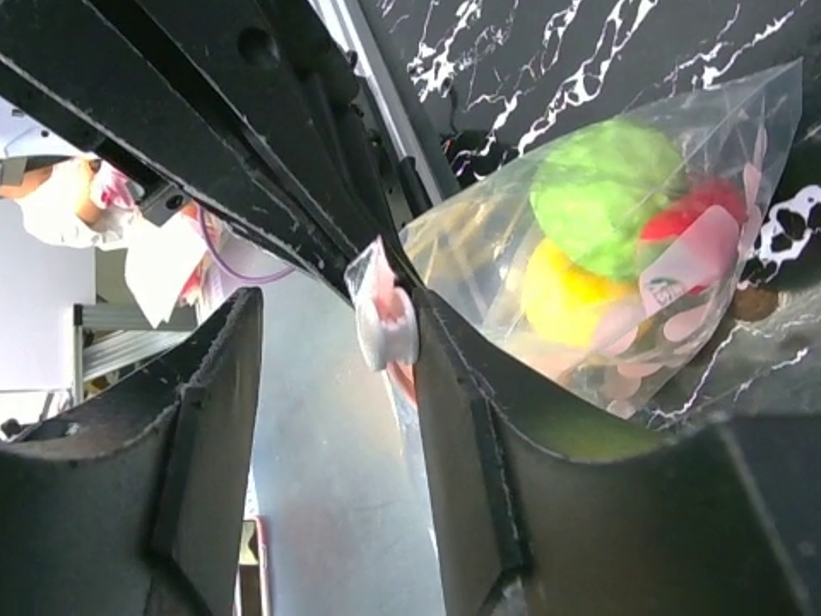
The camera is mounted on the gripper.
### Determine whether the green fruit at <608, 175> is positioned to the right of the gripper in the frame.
yes

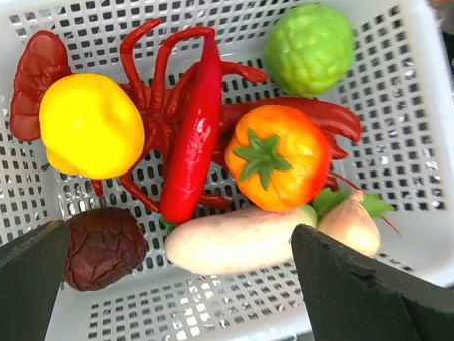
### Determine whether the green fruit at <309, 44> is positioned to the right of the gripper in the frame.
yes

